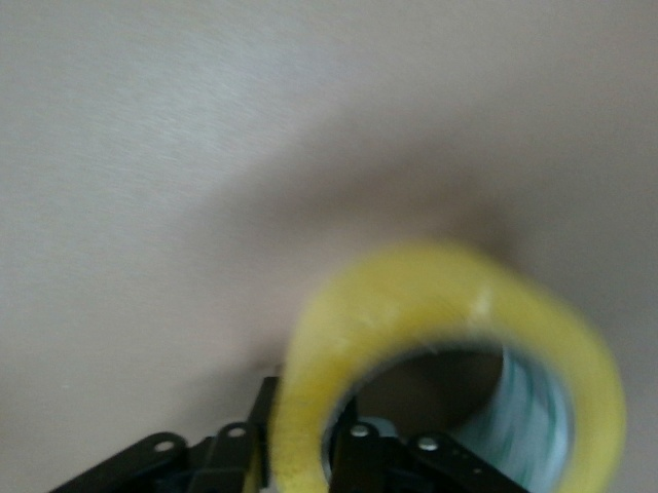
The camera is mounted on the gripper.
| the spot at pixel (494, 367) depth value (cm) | 17 |
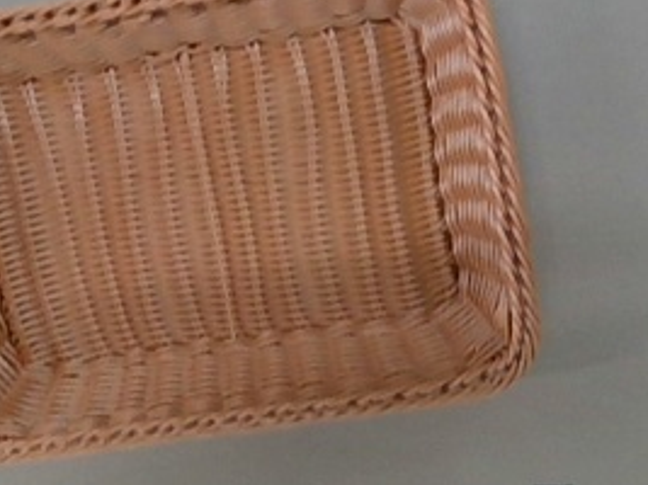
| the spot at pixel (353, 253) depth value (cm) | 56 |
